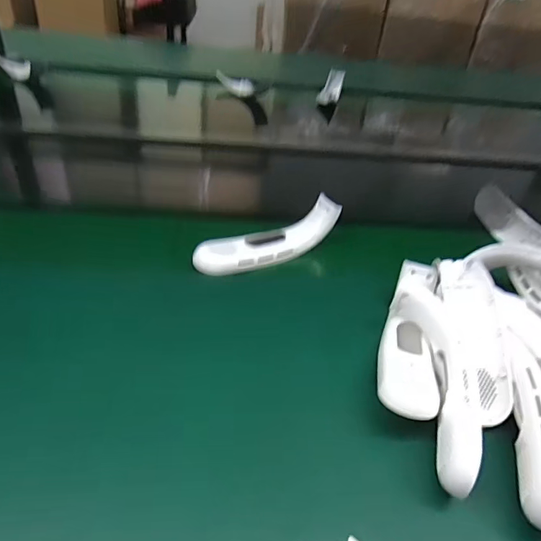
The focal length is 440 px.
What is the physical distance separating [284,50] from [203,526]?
1714 mm

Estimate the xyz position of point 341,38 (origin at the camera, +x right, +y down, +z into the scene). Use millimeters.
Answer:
(271, -884, 1686)

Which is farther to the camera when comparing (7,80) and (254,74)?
(254,74)

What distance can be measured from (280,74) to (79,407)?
1.610 m

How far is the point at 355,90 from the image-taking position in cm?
184.0

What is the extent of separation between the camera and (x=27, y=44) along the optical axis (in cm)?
129.0

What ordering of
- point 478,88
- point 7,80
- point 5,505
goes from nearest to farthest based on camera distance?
point 5,505 < point 7,80 < point 478,88

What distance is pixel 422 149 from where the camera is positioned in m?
2.030

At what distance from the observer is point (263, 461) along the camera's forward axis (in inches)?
14.69

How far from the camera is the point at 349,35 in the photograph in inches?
66.29

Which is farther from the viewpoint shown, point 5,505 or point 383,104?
point 383,104

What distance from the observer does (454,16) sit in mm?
1670

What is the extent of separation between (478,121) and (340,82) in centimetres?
105.4

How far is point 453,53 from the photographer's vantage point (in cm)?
176.2

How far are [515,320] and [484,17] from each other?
1.684 metres

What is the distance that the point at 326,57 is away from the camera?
5.661ft

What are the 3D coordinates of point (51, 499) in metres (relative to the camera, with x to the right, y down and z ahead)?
(-0.164, 0.171, 0.330)

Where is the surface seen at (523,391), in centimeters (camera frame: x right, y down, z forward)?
(21.9, 10.5, 38.3)

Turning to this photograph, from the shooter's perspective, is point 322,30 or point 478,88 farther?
point 478,88

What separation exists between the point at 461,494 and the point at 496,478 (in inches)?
2.02

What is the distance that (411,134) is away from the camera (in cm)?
198.3

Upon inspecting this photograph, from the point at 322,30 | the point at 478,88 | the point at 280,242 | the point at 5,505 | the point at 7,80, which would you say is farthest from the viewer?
the point at 478,88

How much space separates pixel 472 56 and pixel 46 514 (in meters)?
2.029
